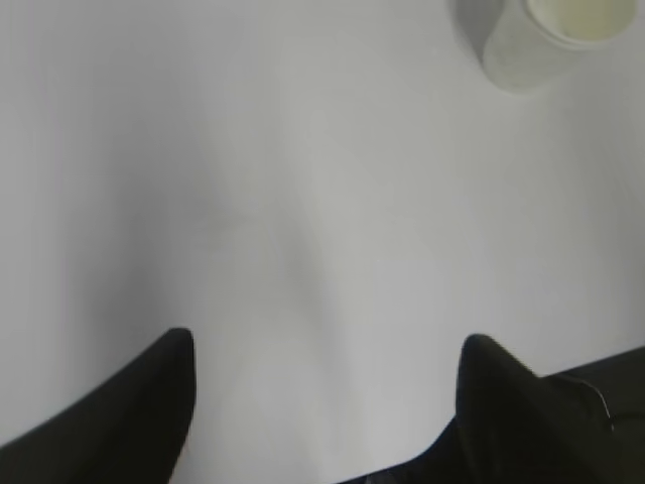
1. How far away from the viewer does the cup at column 549, row 34 sit?
Approximately 11.4 in
2. quick check: the cup at column 549, row 34 left or right of the tool tip
Right
3. gripper cam: up or down to line up with the cup at column 549, row 34?
Up
